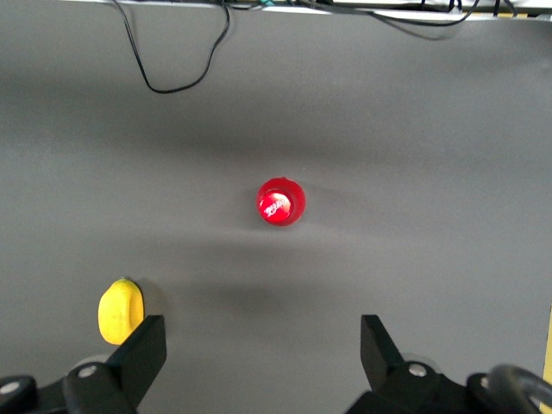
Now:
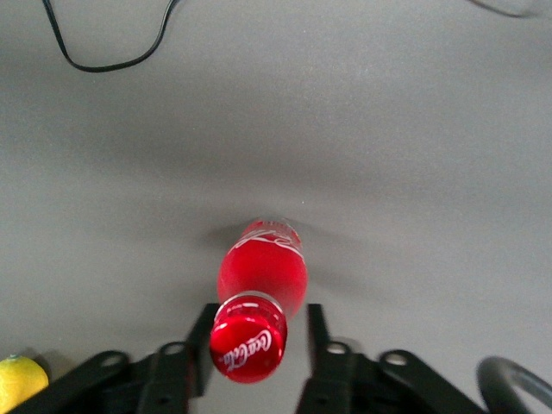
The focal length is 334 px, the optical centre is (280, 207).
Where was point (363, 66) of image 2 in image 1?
[338, 78]
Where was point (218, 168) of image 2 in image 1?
[248, 150]
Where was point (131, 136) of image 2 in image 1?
[191, 133]
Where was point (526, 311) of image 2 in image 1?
[459, 234]
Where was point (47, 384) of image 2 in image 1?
[143, 298]
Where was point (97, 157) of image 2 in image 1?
[169, 148]
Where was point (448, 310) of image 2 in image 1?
[406, 236]
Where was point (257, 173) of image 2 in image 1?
[273, 152]
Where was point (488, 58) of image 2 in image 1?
[419, 67]
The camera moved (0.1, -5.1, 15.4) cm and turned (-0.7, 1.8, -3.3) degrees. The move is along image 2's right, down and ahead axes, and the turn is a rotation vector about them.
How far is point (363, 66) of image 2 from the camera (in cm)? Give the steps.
Match in image 1: (338, 78)
Lens distortion: small
Without the rotation = (338, 78) rotated by (0.7, -1.8, 3.3) degrees = (335, 77)
Disparity in x = 335 - 363 = -28 px
Pixels from centre = 335 - 280 = 55 px
Depth = (focal length * move right - pixels from centre * move ahead) / disparity = (334 * 0.1 - 55 * 15.4) / (-28) = (33.4 - 847) / (-28) = -813.6 / (-28) = 29.1 cm
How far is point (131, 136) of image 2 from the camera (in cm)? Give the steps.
Match in image 1: (191, 133)
Lens distortion: small
Without the rotation = (191, 133) rotated by (0.7, -1.8, 3.3) degrees = (184, 123)
Disparity in x = 184 - 131 = 53 px
Pixels from centre = 184 - 280 = -96 px
Depth = (focal length * move right - pixels from centre * move ahead) / disparity = (334 * 0.1 - (-96) * 15.4) / 53 = (33.4 - (-1478.4)) / 53 = 1511.8 / 53 = 28.5 cm
